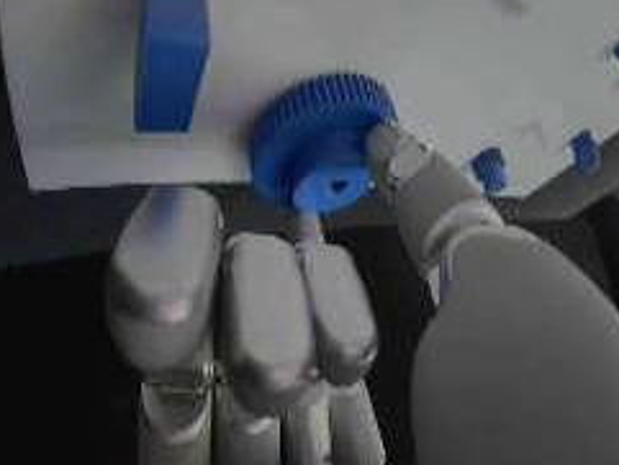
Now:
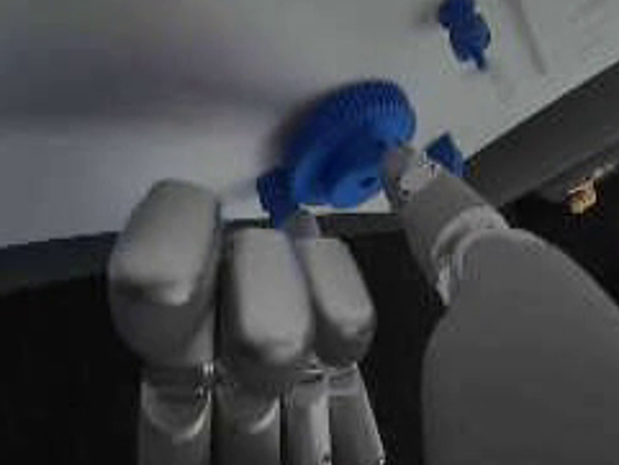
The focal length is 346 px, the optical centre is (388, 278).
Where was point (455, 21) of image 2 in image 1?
out of view
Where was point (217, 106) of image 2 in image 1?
[491, 98]
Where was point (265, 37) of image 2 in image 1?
[538, 59]
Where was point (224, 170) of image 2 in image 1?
[463, 147]
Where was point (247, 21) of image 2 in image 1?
[536, 49]
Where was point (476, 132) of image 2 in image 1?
[604, 131]
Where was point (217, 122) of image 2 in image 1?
[484, 109]
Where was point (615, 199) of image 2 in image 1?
out of view
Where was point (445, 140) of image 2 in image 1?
[587, 136]
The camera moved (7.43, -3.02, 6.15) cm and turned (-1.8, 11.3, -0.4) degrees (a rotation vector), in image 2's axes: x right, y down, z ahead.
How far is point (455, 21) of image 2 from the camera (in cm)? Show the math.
Same point in image 1: out of view, so can't triangulate
Depth by eye ≈ 9.8 cm
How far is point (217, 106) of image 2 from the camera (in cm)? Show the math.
Same point in image 1: (491, 98)
Lens distortion: too large to triangulate
Depth by eye ≈ 9.8 cm
